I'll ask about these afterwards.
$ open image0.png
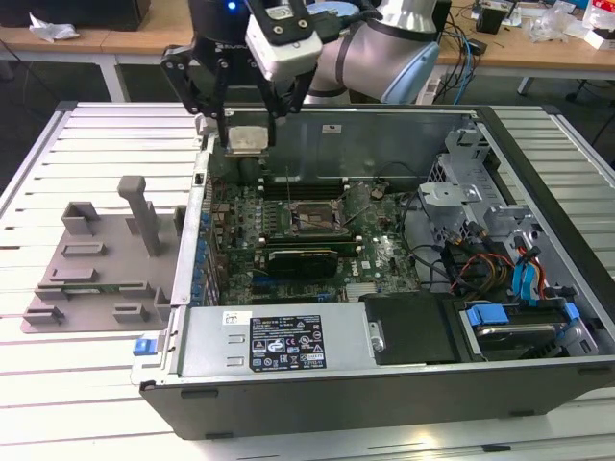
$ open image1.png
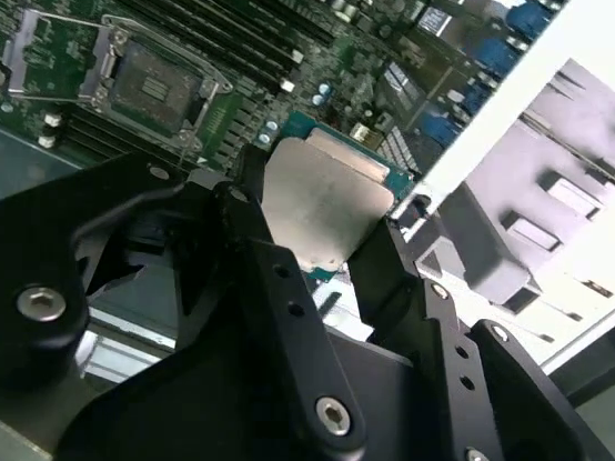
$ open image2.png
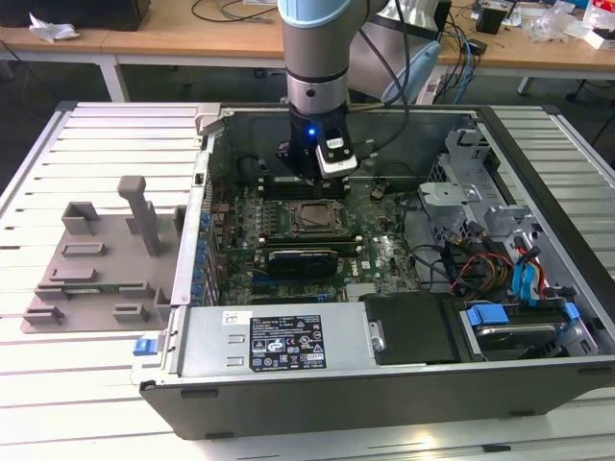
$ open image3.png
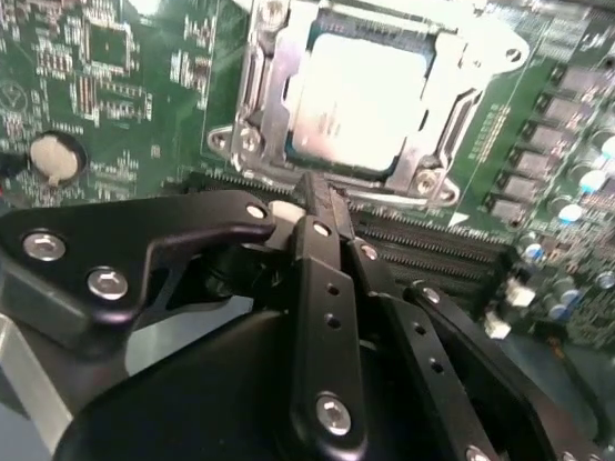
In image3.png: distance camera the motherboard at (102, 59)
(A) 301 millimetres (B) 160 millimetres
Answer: B
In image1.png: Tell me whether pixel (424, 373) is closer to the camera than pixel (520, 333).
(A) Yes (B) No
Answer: A
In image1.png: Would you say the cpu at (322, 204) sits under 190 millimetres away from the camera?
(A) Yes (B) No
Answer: A
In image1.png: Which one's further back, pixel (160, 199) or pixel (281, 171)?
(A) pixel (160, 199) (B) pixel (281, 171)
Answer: B
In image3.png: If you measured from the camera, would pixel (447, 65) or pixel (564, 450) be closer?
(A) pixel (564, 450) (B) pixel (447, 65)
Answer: A
